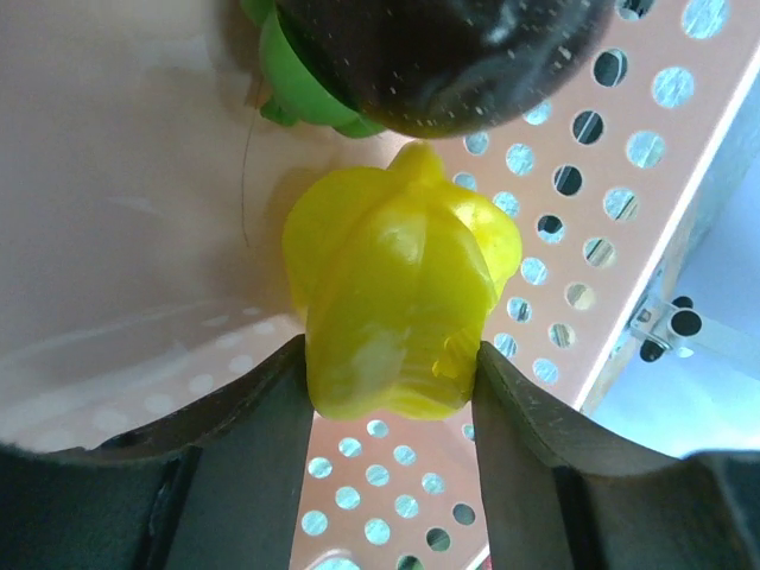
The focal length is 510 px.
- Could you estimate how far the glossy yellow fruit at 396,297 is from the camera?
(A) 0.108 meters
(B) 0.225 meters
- A
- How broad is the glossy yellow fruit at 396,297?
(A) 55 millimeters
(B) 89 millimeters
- A
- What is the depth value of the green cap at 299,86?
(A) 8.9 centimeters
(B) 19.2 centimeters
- A
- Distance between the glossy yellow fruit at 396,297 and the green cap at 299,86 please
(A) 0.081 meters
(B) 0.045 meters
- B
